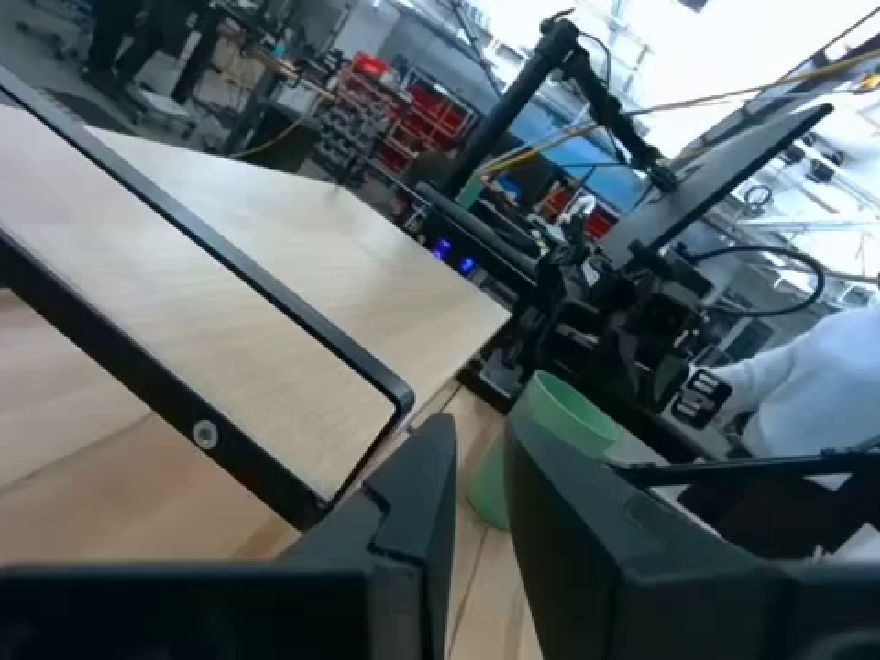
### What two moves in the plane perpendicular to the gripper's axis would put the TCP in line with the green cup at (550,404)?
right 8.3 cm, down 14.8 cm

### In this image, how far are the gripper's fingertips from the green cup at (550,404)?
about 35.6 cm

